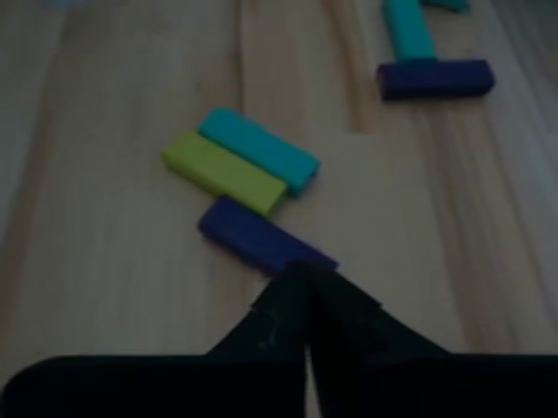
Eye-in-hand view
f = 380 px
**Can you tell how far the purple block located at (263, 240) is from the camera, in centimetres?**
20.6cm

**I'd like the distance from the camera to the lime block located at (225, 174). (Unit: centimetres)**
22.2cm

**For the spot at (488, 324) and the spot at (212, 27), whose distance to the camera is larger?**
the spot at (212, 27)

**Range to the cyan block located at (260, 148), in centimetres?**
23.1cm

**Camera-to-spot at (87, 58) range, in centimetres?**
28.1cm

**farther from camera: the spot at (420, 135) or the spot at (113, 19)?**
the spot at (113, 19)

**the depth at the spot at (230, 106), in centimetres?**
26.4cm

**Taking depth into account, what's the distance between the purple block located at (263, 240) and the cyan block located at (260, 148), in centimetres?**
5.9cm

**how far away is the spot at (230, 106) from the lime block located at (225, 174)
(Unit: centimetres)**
6.6cm

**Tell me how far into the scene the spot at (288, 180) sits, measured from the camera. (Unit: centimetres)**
22.3cm

